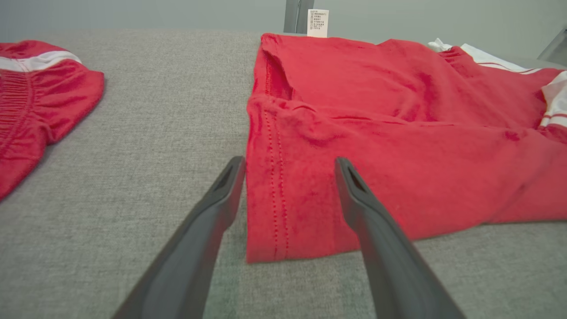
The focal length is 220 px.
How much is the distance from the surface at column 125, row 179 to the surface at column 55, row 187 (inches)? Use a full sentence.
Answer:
The distance from the surface at column 125, row 179 to the surface at column 55, row 187 is 1.5 in.
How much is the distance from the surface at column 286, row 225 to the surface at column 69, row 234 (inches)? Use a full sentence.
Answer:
The distance from the surface at column 286, row 225 to the surface at column 69, row 234 is 4.3 in.
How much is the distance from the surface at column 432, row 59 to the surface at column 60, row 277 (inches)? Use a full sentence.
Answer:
The distance from the surface at column 432, row 59 to the surface at column 60, row 277 is 13.2 in.
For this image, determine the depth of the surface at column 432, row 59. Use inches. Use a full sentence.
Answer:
The camera sees the surface at column 432, row 59 at a depth of 9.1 in.
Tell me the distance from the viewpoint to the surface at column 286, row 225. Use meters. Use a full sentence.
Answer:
Measured from the camera, the surface at column 286, row 225 is 0.107 m away.
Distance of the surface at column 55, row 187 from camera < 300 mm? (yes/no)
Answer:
Yes
